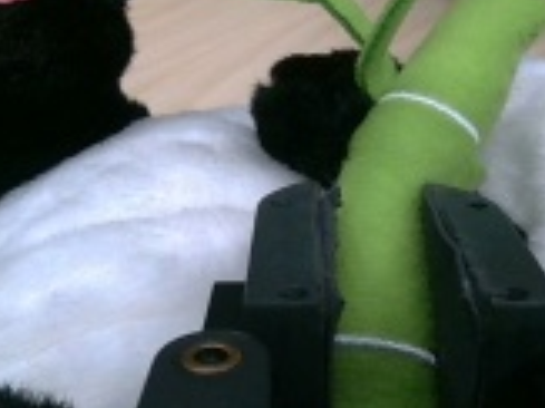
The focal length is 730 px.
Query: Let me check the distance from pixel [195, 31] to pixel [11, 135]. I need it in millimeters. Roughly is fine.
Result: 200 millimetres.
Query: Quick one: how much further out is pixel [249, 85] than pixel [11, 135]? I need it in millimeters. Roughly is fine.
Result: 169 millimetres.
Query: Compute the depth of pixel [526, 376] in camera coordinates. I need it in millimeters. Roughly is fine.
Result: 73 millimetres.
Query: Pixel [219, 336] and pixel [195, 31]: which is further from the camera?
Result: Pixel [195, 31].
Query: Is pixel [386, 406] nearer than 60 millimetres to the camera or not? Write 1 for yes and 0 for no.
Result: 0
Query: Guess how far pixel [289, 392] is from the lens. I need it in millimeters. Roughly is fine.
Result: 75 millimetres.
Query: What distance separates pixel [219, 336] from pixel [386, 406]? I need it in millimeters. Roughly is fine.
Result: 27 millimetres.
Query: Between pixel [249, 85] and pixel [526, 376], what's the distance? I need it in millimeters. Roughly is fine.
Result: 236 millimetres.
